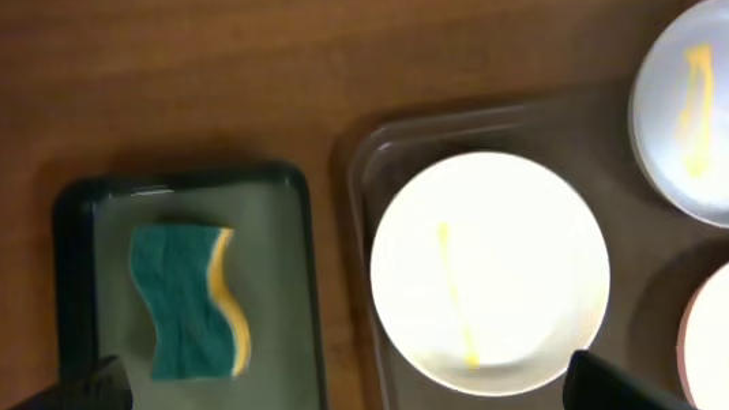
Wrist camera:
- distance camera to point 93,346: 33.3cm.
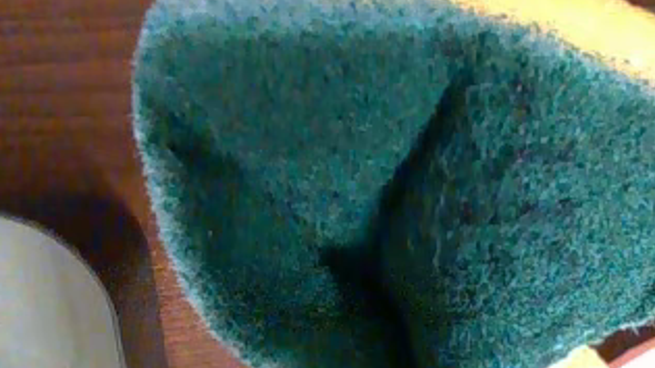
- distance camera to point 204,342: 19.6cm.
